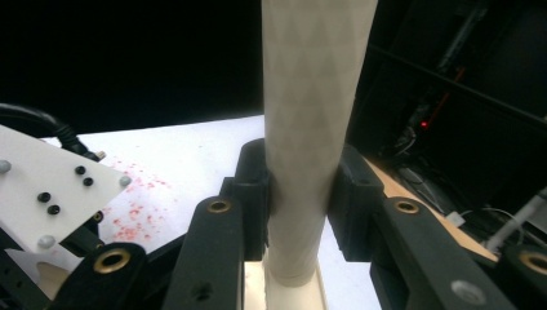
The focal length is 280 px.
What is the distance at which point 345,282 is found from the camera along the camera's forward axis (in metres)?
0.283

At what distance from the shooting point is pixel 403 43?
51.35 inches

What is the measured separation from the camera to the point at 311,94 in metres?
0.064

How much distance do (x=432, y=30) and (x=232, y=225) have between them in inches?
63.28

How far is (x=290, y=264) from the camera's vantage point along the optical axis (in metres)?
0.121

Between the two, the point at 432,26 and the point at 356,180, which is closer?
the point at 356,180

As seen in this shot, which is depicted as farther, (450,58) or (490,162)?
(450,58)

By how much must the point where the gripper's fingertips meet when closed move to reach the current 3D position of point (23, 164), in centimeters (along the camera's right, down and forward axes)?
(-11.2, -0.2, 0.3)

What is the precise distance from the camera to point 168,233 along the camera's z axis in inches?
11.00

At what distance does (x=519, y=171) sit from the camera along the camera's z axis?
133.0 cm

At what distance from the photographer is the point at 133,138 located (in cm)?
39.6

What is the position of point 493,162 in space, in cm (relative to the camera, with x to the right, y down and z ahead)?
(114.4, 3.8, 144.4)

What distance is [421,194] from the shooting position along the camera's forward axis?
67.66 inches

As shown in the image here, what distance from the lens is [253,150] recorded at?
98 millimetres

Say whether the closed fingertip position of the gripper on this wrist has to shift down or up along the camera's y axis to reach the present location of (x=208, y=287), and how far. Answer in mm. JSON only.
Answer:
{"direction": "down", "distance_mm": 17}

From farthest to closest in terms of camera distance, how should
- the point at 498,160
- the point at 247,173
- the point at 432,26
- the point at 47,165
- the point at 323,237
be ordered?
the point at 498,160 → the point at 432,26 → the point at 323,237 → the point at 47,165 → the point at 247,173

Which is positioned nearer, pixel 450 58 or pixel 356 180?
pixel 356 180

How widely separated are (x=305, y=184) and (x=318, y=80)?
3.2 centimetres

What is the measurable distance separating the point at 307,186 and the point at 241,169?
0.067 feet

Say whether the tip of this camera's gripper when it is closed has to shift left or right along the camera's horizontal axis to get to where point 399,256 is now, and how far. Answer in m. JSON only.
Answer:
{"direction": "right", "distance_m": 0.018}

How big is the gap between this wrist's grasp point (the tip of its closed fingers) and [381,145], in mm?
1584

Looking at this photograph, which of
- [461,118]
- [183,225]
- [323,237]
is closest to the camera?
[183,225]

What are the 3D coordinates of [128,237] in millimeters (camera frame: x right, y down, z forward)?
(-138, 78, 265)

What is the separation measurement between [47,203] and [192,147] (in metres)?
0.291

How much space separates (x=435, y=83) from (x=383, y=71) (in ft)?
1.138

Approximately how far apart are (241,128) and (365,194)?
16.81 inches

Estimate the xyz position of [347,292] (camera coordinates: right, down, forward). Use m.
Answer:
(0.073, 0.135, 0.274)
